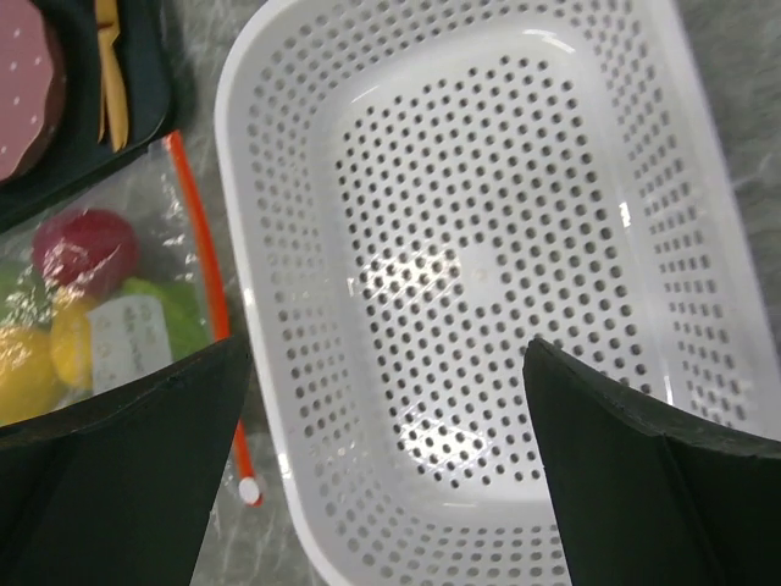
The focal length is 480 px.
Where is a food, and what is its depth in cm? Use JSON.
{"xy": [86, 249], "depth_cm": 34.3}
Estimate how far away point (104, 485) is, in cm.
7.9
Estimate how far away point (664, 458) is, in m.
0.07
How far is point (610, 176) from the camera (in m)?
0.29
